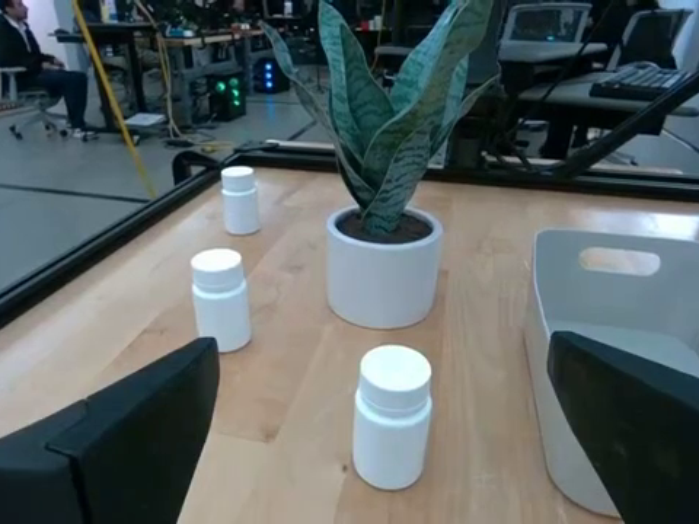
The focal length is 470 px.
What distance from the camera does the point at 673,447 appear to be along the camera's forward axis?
2.88 inches

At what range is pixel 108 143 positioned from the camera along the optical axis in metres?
3.996

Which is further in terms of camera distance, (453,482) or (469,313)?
(469,313)

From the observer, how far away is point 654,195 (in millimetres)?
687

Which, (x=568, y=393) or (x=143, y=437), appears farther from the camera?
(x=568, y=393)

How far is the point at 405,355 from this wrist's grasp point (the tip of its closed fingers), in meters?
0.143

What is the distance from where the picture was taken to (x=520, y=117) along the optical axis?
115.7cm

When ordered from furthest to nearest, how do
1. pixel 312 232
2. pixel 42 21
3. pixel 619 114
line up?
pixel 42 21
pixel 619 114
pixel 312 232

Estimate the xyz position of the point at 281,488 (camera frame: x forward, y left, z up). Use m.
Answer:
(0.256, 0.037, -0.124)

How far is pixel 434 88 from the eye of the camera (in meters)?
0.317

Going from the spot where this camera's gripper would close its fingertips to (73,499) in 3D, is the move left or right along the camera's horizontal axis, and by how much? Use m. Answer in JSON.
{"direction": "left", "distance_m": 0.041}

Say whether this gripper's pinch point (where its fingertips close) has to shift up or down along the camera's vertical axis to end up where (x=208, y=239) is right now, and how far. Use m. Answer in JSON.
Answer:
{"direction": "up", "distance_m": 0.046}

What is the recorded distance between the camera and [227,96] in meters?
4.913

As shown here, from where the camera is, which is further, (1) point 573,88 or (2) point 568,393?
(1) point 573,88

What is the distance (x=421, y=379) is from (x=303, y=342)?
15.7cm

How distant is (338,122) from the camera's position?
1.182ft

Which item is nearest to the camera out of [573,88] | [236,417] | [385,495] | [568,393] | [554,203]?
[568,393]

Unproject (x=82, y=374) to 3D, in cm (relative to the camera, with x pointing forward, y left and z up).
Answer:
(33.0, 19.2, -8.1)

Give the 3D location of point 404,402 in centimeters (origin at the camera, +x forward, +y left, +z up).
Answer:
(23.0, -2.7, -6.9)

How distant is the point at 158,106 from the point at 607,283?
492.9cm

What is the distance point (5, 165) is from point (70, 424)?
4.232 m

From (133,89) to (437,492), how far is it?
4710mm

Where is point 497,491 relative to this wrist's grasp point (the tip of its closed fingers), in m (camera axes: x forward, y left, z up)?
(0.146, -0.073, -0.105)

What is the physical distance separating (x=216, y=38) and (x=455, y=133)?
15.420 ft

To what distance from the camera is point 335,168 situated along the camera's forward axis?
769 millimetres

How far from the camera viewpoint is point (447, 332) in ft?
1.274

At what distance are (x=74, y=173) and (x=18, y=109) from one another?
2.227 metres
